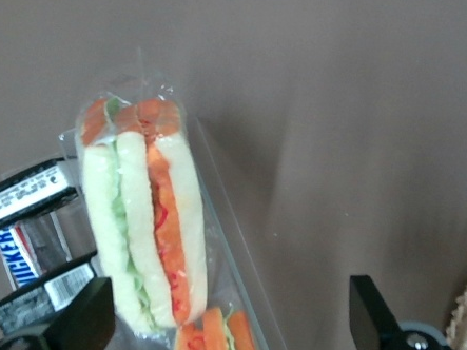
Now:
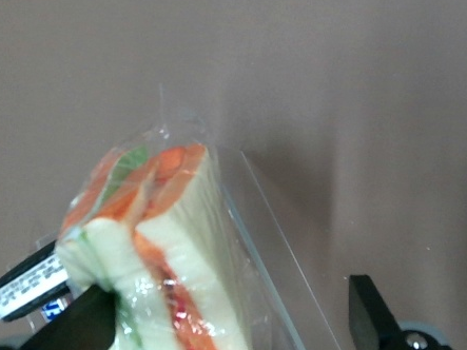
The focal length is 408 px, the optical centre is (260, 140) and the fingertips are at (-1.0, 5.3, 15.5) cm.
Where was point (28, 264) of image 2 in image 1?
[2, 186]
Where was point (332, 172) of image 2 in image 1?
[276, 145]
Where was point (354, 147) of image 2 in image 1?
[296, 125]
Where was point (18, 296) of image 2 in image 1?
out of view
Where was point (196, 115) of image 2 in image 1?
[164, 76]
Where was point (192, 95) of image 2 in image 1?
[157, 61]
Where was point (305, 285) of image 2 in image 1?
[241, 238]
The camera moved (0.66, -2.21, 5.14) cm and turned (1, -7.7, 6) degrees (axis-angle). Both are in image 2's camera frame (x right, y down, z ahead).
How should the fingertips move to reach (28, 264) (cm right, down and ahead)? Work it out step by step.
Same point in image 1: (2, 186)
Lens distortion: small
Corrected for the turn = (2, 186) rotated by (-1, 7.7, -6) degrees = (78, 212)
Shift in y = 212 - 264 = -52 px
Pixels from centre = 212 - 140 = 72 px
Depth = (focal length × move down - pixels from centre × move ahead) / shift = (408 × (-2.21) - 72 × 5.14) / (-52) = (-901.68 - 370.08) / (-52) = -1271.76 / (-52) = 24.5 cm
Right of the camera ≈ -14.1 cm
Down from the camera ≈ 7.5 cm
Offset = (right, down, depth) - fingertips = (-14.1, 7.5, 24.5) - (-1.0, 5.3, 15.5) = (-13.1, 2.2, 9.0) cm
If I closed now, would that point be between the fingertips? no
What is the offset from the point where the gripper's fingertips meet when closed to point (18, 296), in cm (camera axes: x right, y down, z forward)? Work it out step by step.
Same point in image 1: out of view, so can't triangulate
Depth ≈ 24.0 cm
Right of the camera ≈ -14.5 cm
Down from the camera ≈ 9.3 cm
Offset = (right, down, depth) - fingertips = (-14.5, 9.3, 24.0) - (-1.0, 5.3, 15.5) = (-13.5, 4.0, 8.5) cm
If I closed now, would that point be between the fingertips? no
